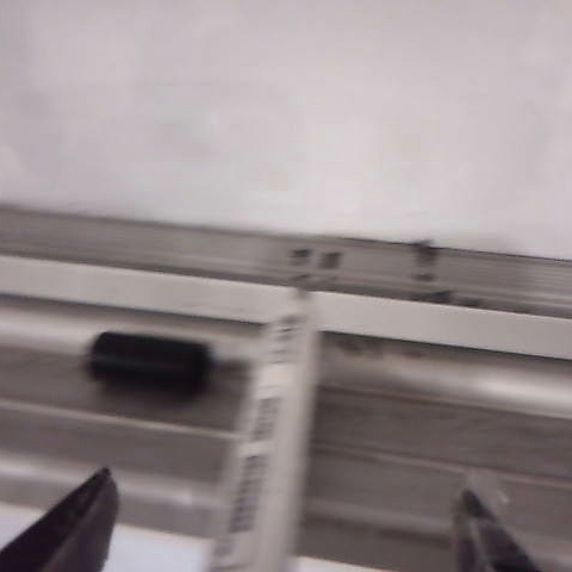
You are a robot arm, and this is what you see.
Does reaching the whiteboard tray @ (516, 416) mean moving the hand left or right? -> Right for the whiteboard tray @ (516, 416).
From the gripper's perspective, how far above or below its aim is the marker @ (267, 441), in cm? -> Roughly 1 centimetre up.
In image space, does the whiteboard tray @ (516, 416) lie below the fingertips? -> No.
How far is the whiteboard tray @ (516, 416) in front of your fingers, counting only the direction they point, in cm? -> 4 centimetres.
